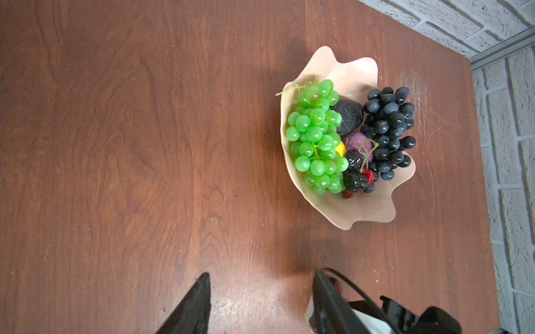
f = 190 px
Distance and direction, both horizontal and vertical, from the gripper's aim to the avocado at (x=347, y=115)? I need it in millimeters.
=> Shift it 126 mm to the right and 33 mm up.
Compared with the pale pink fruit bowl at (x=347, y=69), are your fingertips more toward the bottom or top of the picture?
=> The fingertips are closer to the bottom edge than the pale pink fruit bowl at (x=347, y=69).
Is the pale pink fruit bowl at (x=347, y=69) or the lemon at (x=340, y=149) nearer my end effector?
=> The lemon is the nearer one.
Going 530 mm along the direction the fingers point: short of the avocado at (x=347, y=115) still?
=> no
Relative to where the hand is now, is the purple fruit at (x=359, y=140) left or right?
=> Right, as far as I can tell.
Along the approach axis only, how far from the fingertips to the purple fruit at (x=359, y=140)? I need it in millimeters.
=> The purple fruit at (x=359, y=140) is 215 mm ahead.
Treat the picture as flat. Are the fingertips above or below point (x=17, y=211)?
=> The fingertips appear below point (x=17, y=211) in the picture.
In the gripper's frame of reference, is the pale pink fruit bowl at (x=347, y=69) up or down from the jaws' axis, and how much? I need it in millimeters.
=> The TCP, moving up or down in the gripper frame to center on the pale pink fruit bowl at (x=347, y=69), needs to go 91 mm up.
